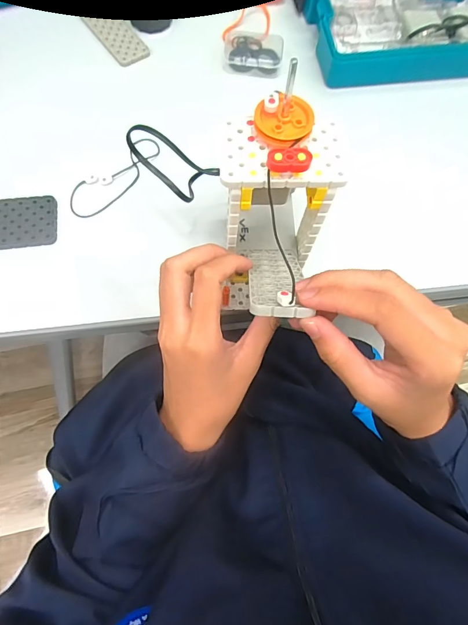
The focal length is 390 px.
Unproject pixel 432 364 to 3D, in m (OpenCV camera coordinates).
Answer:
(0.102, 0.027, 0.201)

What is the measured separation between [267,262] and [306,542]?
19.6cm

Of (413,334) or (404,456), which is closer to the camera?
(413,334)

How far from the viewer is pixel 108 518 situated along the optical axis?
0.28 m

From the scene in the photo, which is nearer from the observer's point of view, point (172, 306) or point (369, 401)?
point (369, 401)

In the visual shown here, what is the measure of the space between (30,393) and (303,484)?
82.5 centimetres

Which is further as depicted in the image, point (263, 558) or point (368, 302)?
point (263, 558)

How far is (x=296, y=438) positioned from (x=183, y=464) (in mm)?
114

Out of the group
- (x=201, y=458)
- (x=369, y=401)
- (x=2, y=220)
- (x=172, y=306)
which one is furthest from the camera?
(x=2, y=220)

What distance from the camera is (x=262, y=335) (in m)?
0.27

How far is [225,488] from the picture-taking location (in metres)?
0.31

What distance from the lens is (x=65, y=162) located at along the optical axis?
383 mm

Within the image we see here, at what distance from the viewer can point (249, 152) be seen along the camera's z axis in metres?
0.23

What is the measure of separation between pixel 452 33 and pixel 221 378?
44.0 centimetres

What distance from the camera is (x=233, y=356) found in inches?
10.56

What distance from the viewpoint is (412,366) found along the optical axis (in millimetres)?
207

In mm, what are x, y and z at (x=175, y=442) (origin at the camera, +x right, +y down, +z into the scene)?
(-41, 91, 276)

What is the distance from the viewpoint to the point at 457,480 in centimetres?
25.7

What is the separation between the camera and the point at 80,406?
0.46 m

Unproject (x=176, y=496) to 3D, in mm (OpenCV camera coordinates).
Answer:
(-40, 130, 277)

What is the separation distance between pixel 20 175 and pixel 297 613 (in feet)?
1.36

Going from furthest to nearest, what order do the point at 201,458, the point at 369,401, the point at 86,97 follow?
the point at 86,97 > the point at 201,458 > the point at 369,401

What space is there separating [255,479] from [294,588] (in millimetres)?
88
